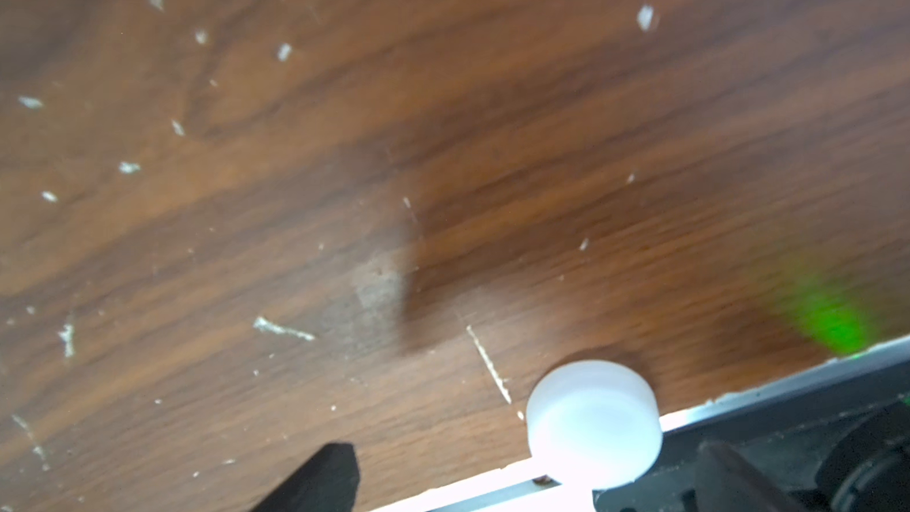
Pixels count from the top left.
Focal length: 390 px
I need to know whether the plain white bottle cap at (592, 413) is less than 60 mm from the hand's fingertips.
Yes

